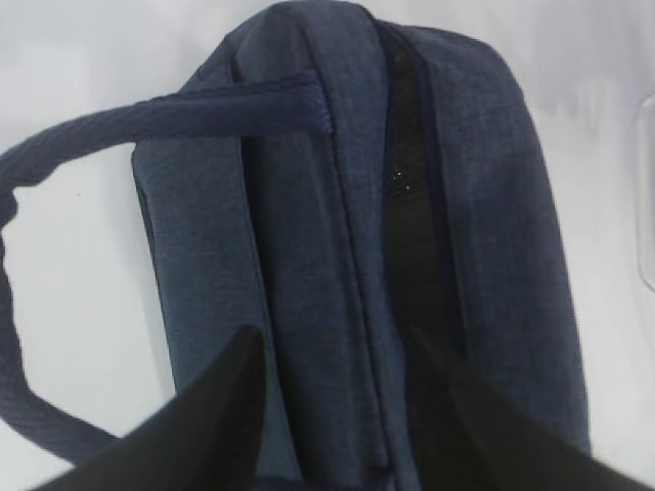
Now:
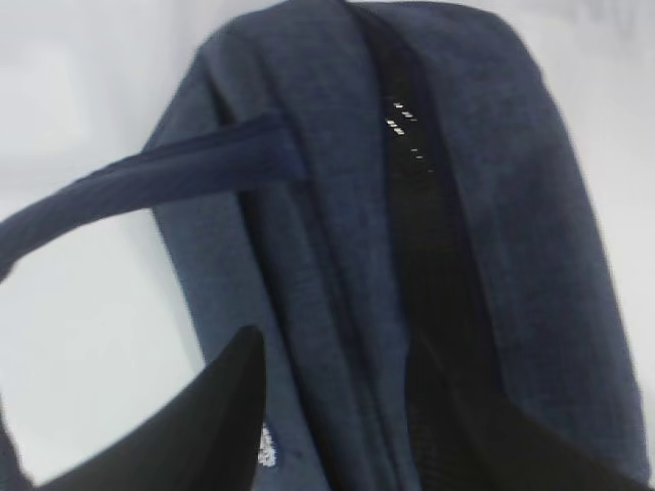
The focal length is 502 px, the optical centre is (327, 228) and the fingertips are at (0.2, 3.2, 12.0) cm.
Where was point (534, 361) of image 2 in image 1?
[496, 344]
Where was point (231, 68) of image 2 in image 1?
[269, 40]
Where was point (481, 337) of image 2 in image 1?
[452, 316]
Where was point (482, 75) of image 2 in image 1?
[475, 85]
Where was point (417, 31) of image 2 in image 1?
[426, 43]
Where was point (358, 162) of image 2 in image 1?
[368, 133]
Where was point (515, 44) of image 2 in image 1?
[503, 67]
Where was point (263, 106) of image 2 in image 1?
[299, 68]
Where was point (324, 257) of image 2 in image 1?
[338, 200]
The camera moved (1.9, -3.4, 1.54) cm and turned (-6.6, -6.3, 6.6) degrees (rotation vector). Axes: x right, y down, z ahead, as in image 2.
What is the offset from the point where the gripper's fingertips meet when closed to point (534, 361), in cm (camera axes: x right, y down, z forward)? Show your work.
Same point in image 1: (496, 344)
Lens distortion: small
Without the rotation = (496, 344) rotated by (6.6, 6.3, -6.6) degrees = (566, 265)
Parallax in y = 265 − 361 = -96 px
Pixels from centre = 265 − 228 = 37 px
Depth = (focal length × move down − pixels from centre × move ahead) ÷ parallax = (502 × (-3.4) − 37 × 1.54) ÷ (-96) = (-1706.8 − 56.98) ÷ (-96) = -1763.78 ÷ (-96) = 18.4 cm
Right of the camera = (x − centre x) × depth ÷ focal length = (534 − 327) × 18.4 ÷ 502 = 7.6 cm
Down from the camera = (y − centre y) × depth ÷ focal length = (361 − 228) × 18.4 ÷ 502 = 4.9 cm
Offset = (right, down, depth) − fingertips = (7.6, 4.9, 18.4) − (0.2, 3.2, 12.0) = (7.4, 1.7, 6.4) cm
Between the fingers? no
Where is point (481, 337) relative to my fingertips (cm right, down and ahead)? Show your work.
Same point in image 1: (452, 316)
Lens distortion: small
Without the rotation = (452, 316) rotated by (6.6, 6.3, -6.6) degrees = (517, 241)
Parallax in y = 241 − 337 = -96 px
Pixels from centre = 241 − 228 = 13 px
Depth = (focal length × move down − pixels from centre × move ahead) ÷ parallax = (502 × (-3.4) − 13 × 1.54) ÷ (-96) = (-1706.8 − 20.02) ÷ (-96) = -1726.82 ÷ (-96) = 18.0 cm
Right of the camera = (x − centre x) × depth ÷ focal length = (481 − 327) × 18.0 ÷ 502 = 5.5 cm
Down from the camera = (y − centre y) × depth ÷ focal length = (337 − 228) × 18.0 ÷ 502 = 3.9 cm
Offset = (right, down, depth) − fingertips = (5.5, 3.9, 18.0) − (0.2, 3.2, 12.0) = (5.3, 0.7, 6.0) cm
Between the fingers? no
